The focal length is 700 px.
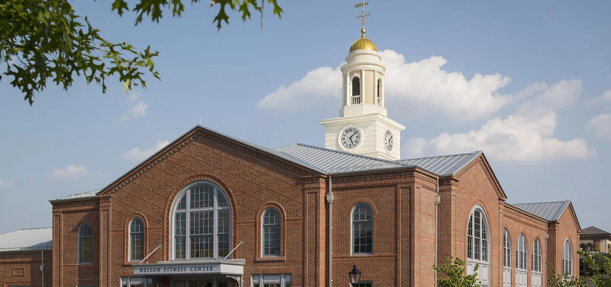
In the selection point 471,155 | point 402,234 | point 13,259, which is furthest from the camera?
point 13,259

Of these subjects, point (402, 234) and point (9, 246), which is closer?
point (402, 234)

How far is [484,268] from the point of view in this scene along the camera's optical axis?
35.2 meters

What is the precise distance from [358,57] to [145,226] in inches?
784

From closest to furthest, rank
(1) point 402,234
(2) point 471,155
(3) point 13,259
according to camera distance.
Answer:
(1) point 402,234 → (2) point 471,155 → (3) point 13,259

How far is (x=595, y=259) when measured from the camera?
1443 inches

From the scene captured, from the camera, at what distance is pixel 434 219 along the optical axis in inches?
1226

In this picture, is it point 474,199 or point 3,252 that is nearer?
point 474,199

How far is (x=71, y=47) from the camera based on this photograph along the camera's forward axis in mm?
11258

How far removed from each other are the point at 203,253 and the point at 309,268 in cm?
602

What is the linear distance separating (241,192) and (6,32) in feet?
74.5

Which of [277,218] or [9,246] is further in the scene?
[9,246]

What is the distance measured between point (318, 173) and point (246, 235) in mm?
4696

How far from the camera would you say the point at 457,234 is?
31734 millimetres

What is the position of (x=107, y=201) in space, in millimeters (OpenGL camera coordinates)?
(-10542, -3081, -37438)

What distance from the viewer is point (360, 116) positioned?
4809cm

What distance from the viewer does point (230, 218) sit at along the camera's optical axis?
33406mm

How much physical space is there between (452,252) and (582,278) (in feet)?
44.5

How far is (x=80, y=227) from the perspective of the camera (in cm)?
3894

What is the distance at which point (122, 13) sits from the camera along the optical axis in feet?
31.8

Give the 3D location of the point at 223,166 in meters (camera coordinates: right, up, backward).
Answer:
(-3.96, -1.13, -33.97)

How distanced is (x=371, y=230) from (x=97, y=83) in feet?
63.6

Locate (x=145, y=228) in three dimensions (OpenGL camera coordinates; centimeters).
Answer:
(-807, -431, -3562)
